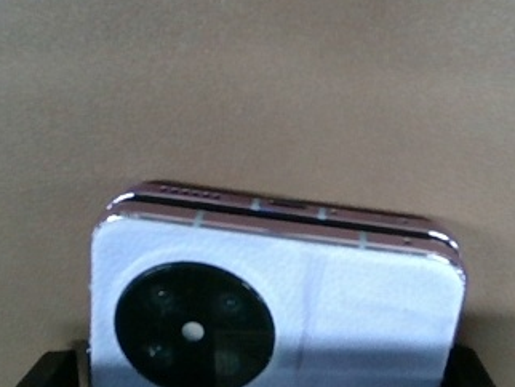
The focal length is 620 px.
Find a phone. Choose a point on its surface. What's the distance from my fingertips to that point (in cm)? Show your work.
Where the fingertips would meet: pixel (262, 359), depth: about 16.4 cm
Phone: pixel (272, 335), depth: about 12.7 cm
Forward = object depth - fingertip depth = 12.7 - 16.4 = -3.7 cm
Right of the fingertips: about 0.5 cm
Down from the fingertips: about -1.8 cm
Straight-line distance = sqrt(forward^2 + right^2 + down^2) = sqrt((-3.7)^2 + 0.5^2 + (-1.8)^2) = 4.1 cm
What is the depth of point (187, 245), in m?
0.123
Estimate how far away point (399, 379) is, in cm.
13.0
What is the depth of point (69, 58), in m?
0.127
